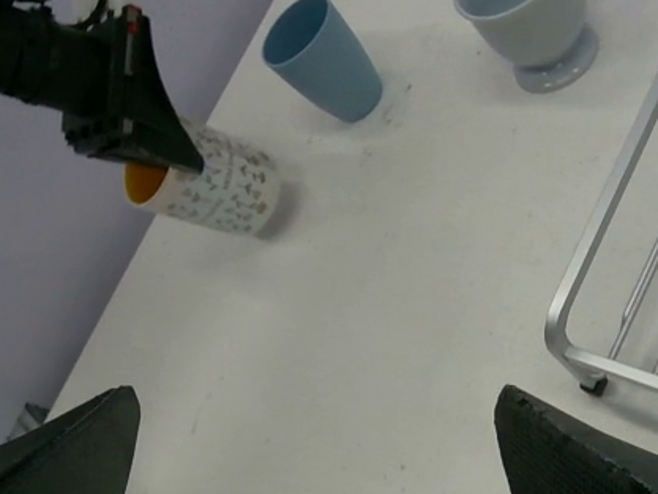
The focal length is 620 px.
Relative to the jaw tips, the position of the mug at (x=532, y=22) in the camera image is higher.
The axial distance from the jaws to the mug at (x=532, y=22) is 33.4 cm.
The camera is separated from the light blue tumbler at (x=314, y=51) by 52.4 cm.
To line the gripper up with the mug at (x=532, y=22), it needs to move 14.5 cm right.
